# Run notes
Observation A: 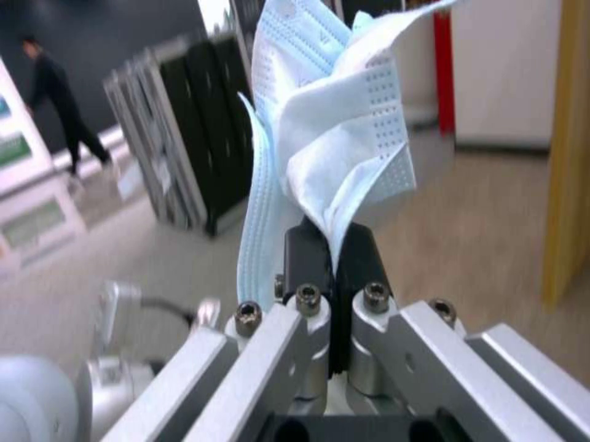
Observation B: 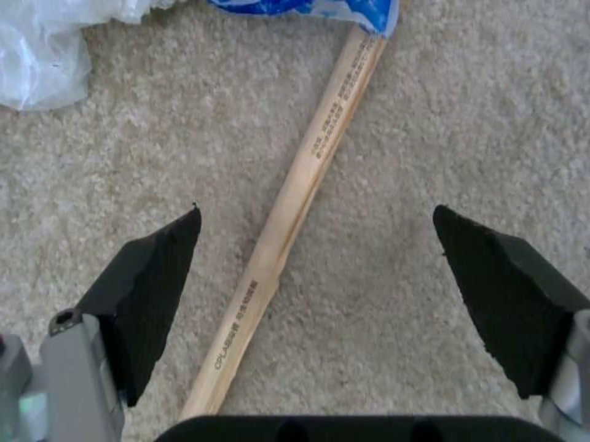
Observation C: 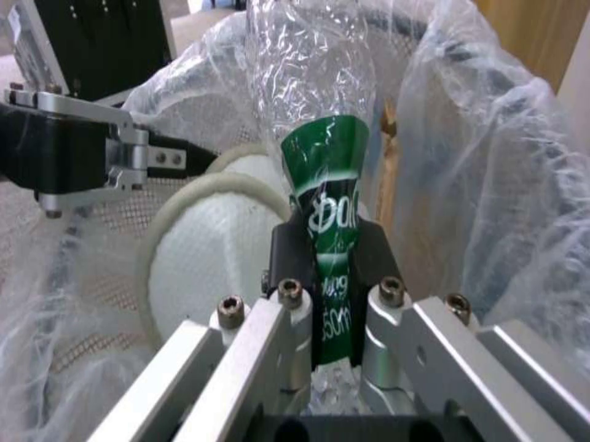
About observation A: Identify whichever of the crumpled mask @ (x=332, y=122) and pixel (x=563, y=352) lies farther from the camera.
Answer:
Pixel (x=563, y=352).
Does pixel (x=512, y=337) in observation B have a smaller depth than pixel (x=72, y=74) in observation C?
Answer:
Yes.
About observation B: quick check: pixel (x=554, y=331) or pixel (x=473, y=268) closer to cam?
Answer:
Pixel (x=554, y=331).
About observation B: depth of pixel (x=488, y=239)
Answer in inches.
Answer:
3.8 inches.
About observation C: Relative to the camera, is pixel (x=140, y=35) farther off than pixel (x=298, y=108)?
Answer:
Yes.
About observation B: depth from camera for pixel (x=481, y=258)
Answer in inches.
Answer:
3.8 inches.
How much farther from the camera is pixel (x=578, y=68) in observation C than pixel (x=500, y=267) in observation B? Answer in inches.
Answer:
24.5 inches.
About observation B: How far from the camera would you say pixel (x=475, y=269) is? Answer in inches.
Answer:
4.0 inches.
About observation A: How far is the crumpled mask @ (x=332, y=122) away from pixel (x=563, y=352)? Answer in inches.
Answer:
29.4 inches.
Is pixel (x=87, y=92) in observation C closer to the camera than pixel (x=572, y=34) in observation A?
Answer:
No.
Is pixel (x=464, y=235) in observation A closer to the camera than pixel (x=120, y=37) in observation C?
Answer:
Yes.
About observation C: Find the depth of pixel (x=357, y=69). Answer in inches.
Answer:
4.8 inches.
